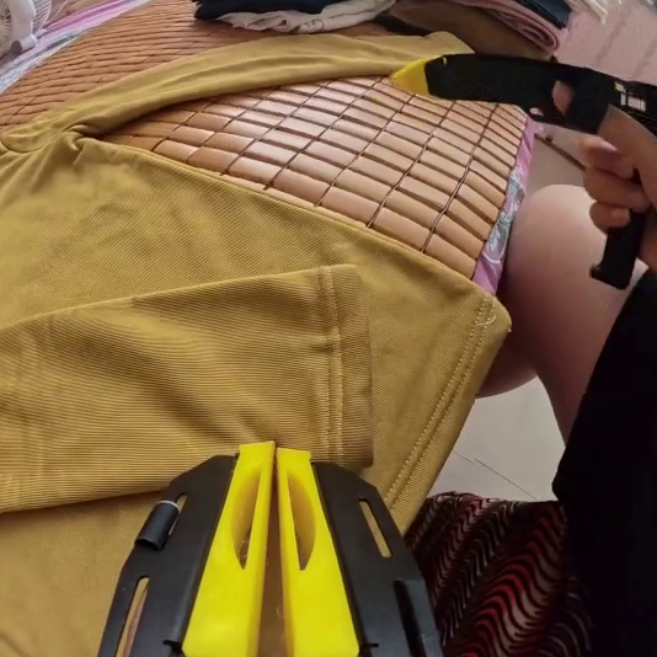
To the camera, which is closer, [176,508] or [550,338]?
[176,508]

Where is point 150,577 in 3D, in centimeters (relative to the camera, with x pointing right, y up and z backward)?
(-3.9, -5.1, -5.4)

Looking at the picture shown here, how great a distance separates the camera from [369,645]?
4.7cm

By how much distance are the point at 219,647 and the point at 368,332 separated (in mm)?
144

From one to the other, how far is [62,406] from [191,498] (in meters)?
0.121

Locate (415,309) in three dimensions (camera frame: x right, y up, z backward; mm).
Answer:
(46, 11, -185)

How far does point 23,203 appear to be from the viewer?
8.62 inches

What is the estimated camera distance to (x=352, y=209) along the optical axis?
0.222 metres

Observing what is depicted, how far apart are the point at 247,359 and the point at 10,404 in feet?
0.471

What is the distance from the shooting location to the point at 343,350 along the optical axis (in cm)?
16.6

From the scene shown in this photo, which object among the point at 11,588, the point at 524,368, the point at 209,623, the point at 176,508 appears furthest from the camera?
the point at 524,368

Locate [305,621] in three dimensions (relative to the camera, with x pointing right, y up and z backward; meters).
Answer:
(-0.003, -0.057, -0.051)

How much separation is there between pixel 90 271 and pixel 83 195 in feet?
0.264

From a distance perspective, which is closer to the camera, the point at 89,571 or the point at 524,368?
the point at 89,571

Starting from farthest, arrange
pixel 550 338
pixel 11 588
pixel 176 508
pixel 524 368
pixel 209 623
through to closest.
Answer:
pixel 524 368 → pixel 550 338 → pixel 11 588 → pixel 176 508 → pixel 209 623

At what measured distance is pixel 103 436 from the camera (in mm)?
140

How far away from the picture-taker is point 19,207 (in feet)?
0.714

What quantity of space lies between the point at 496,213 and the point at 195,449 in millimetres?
255

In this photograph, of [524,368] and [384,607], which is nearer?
[384,607]

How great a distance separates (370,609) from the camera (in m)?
0.055

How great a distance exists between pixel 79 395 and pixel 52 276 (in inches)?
3.71

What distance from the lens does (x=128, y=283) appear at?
0.595 feet

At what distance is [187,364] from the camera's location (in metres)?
0.157
